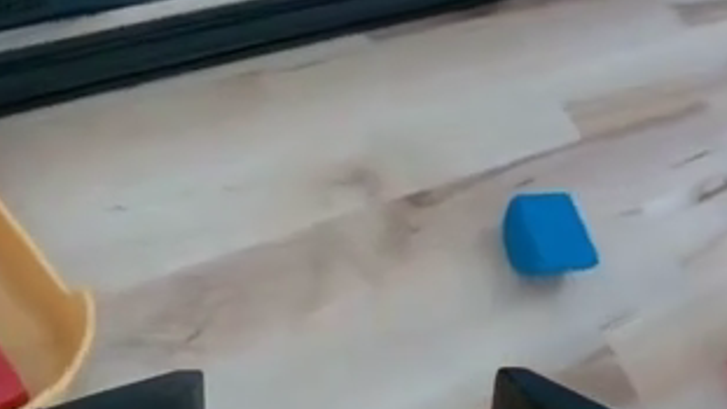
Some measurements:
**Of the spot at pixel (127,150) and the spot at pixel (573,19), which sits deeper in the scene?
Options: the spot at pixel (573,19) | the spot at pixel (127,150)**
the spot at pixel (573,19)

**From the spot at pixel (489,370), how far is the spot at pixel (216,239)?
Options: 39.3 cm | 7.6 cm | 22.7 cm | 13.1 cm**
13.1 cm

**Distance from camera: which is greater, the spot at pixel (489,370) or the spot at pixel (510,155)?
Options: the spot at pixel (510,155) | the spot at pixel (489,370)**
the spot at pixel (510,155)

